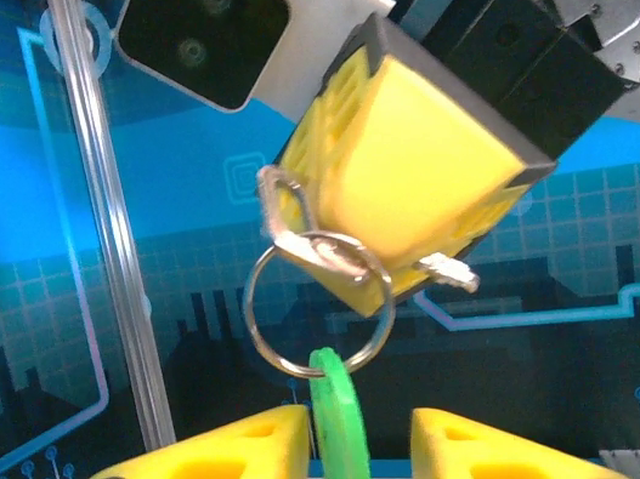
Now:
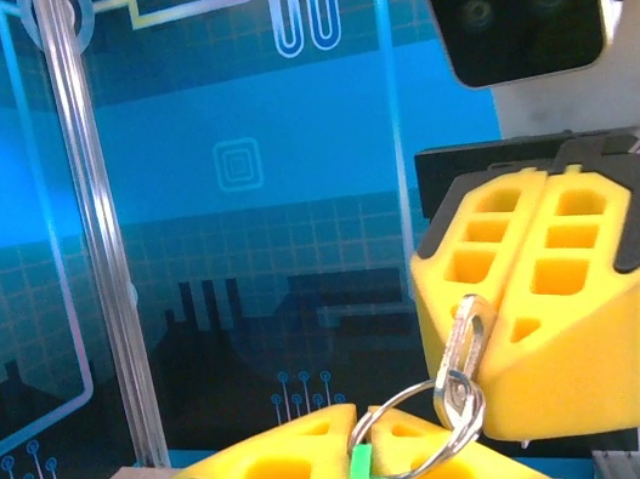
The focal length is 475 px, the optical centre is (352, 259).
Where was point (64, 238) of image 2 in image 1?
[82, 251]
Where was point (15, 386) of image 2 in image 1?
[35, 392]
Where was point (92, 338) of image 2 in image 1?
[108, 348]
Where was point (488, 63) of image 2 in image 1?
moved
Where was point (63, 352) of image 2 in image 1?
[80, 361]
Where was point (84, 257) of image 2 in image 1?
[100, 270]
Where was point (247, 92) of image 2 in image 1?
[254, 109]
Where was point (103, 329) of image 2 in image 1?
[118, 339]
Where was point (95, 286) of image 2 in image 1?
[110, 298]
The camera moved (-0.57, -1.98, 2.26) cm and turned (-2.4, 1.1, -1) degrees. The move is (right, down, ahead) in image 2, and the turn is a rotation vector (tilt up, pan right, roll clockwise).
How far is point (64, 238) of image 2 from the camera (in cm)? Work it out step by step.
Match in image 1: (82, 251)
Lens distortion: small
With the camera's turn undone = (82, 251) rotated by (2.4, -1.1, 1) degrees = (70, 226)
Parallax in y = 226 - 238 = -12 px
Pixels from centre = 226 - 259 = -33 px
Depth = (focal length × move down - pixels from centre × move ahead) / parallax = (475 × (-1.98) - (-33) × 2.26) / (-12) = (-940.5 - (-74.58)) / (-12) = -865.92 / (-12) = 72.2 cm
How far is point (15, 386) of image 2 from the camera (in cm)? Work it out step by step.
Match in image 1: (35, 392)
Lens distortion: small
With the camera's turn undone = (35, 392) rotated by (2.4, -1.1, 1) degrees = (23, 367)
Parallax in y = 367 - 386 = -19 px
Pixels from centre = 367 - 259 = 108 px
Depth = (focal length × move down - pixels from centre × move ahead) / parallax = (475 × (-1.98) - 108 × 2.26) / (-19) = (-940.5 - 244.08) / (-19) = -1184.58 / (-19) = 62.3 cm
